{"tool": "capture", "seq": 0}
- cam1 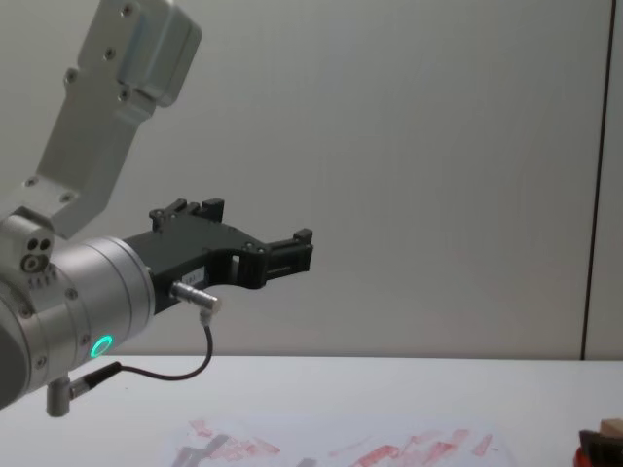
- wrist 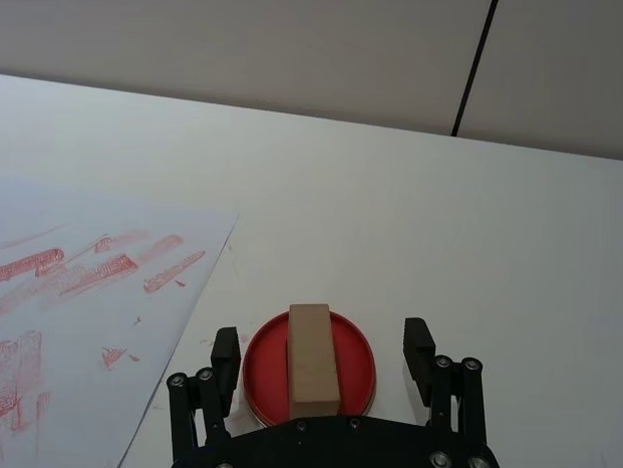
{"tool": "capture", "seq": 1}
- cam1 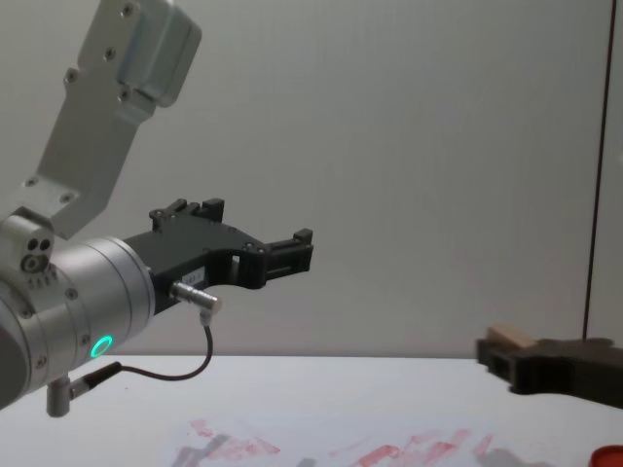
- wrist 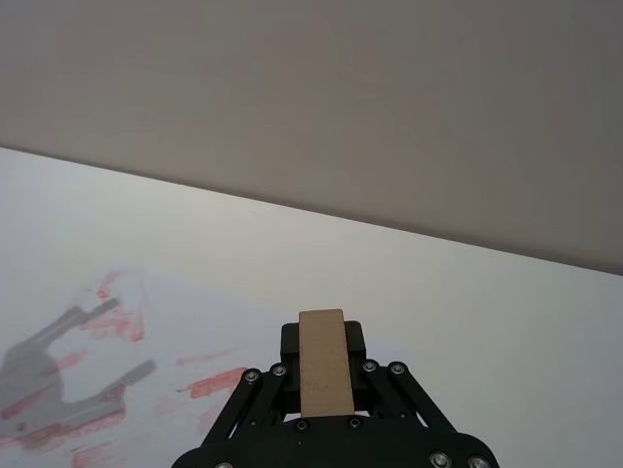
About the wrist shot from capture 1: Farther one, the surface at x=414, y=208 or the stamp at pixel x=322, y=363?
the surface at x=414, y=208
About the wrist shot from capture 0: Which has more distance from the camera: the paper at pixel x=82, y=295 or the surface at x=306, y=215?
the surface at x=306, y=215
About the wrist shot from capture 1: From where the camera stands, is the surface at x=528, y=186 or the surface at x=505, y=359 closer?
the surface at x=505, y=359
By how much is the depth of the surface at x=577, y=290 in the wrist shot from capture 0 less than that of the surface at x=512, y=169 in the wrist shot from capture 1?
7.4 cm
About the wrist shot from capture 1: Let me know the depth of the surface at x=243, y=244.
38.8 cm
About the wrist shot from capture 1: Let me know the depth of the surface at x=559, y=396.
24.5 cm
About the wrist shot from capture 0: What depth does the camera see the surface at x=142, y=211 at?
27.6 cm
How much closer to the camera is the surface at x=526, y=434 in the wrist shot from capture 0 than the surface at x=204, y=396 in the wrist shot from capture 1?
8.2 cm
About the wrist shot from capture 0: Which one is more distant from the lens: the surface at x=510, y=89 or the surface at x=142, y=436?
the surface at x=510, y=89
